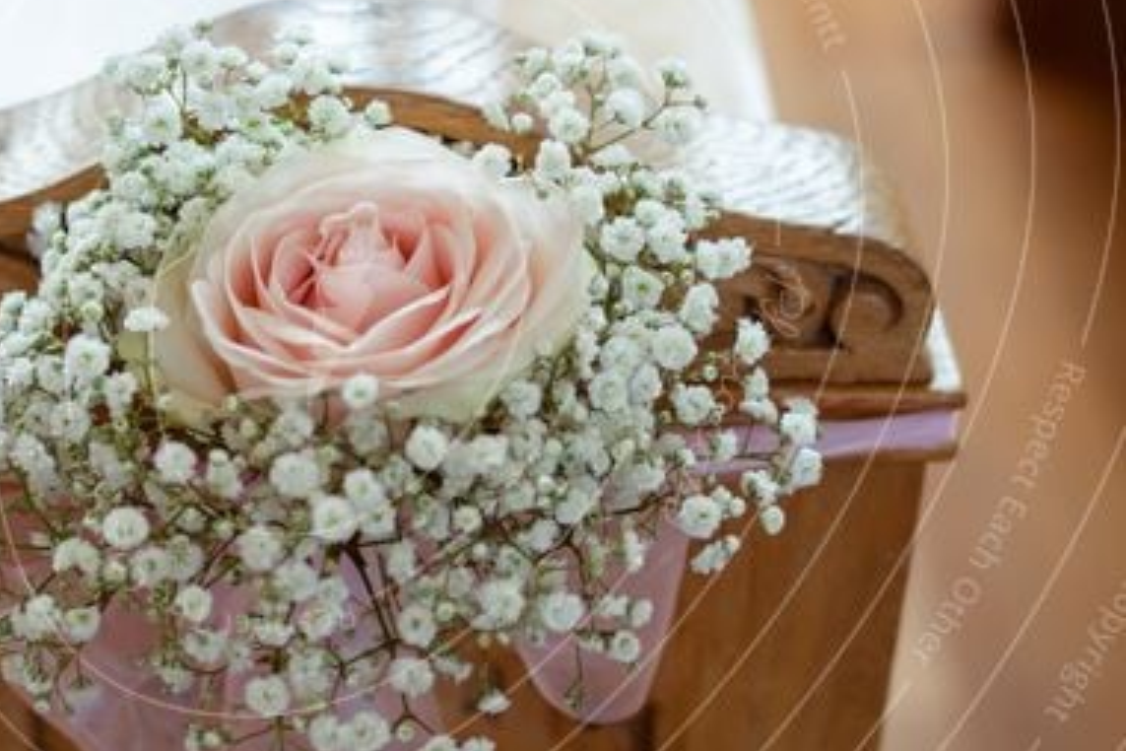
The pink rose: how long? A rough figure will do.
~99 mm
